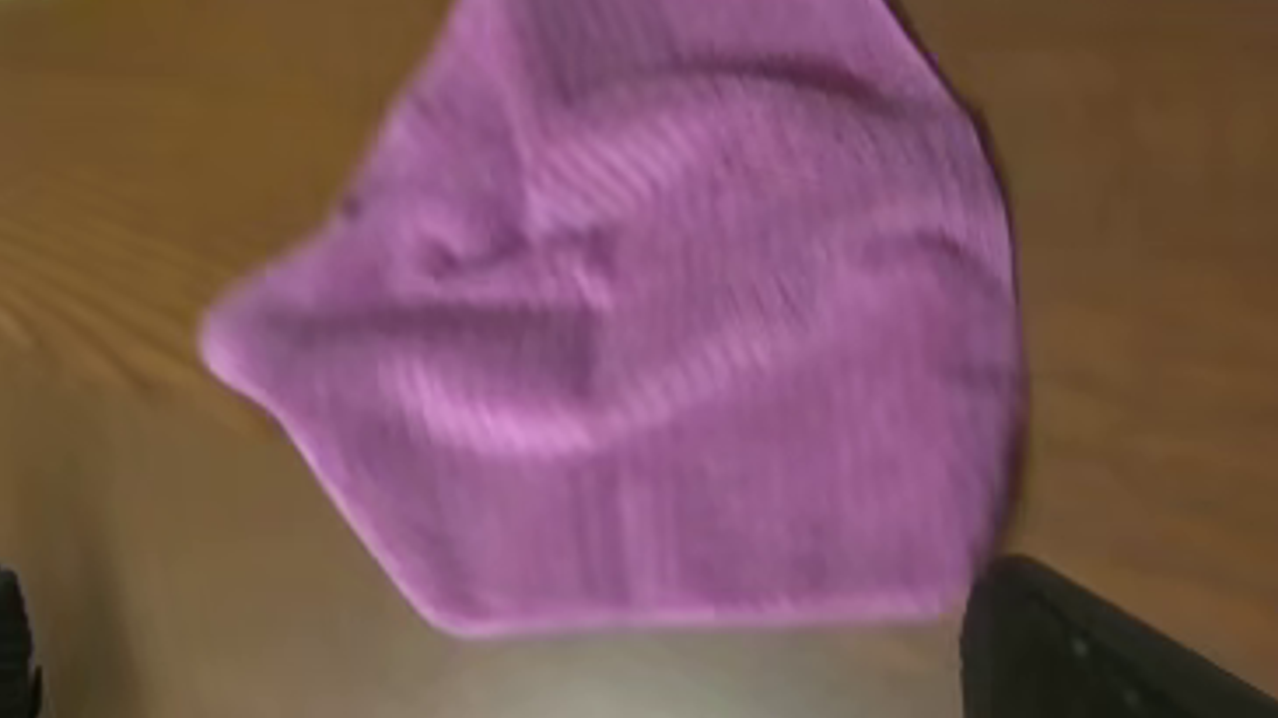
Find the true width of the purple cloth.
roughly 26.0 centimetres
